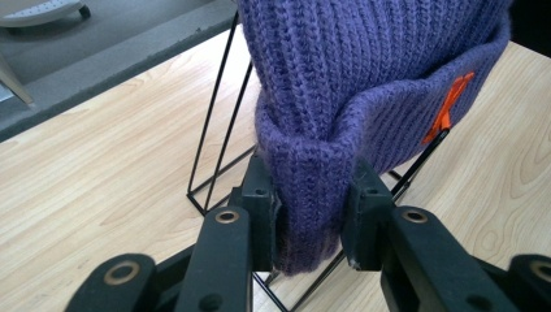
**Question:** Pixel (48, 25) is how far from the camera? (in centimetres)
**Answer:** 146.9

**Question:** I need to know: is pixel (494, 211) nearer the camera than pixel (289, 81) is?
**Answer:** no

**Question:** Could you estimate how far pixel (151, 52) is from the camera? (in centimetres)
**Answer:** 136.2

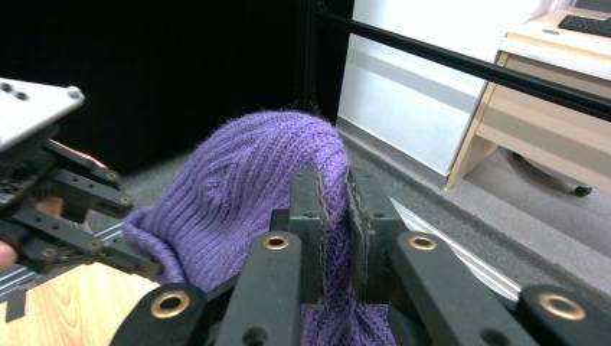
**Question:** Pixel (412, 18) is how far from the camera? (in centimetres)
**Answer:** 131.3

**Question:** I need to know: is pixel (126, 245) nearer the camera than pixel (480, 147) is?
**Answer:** yes

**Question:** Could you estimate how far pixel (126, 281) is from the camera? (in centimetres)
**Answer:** 47.2

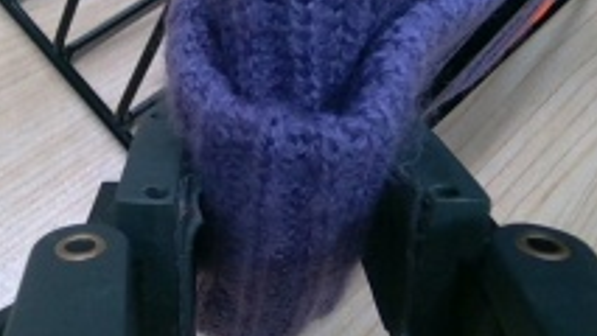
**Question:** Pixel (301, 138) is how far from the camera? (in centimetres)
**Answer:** 7.2

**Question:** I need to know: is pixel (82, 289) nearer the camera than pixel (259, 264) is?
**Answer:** yes

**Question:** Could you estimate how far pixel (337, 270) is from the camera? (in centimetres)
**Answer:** 8.8

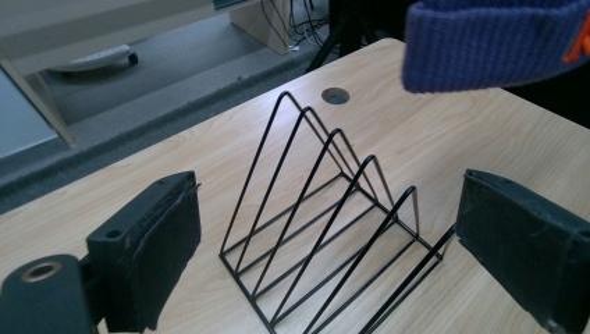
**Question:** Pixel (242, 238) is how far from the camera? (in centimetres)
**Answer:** 34.8

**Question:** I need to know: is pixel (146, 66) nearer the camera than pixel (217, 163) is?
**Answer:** no

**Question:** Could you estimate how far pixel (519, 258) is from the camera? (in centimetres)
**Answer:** 7.3

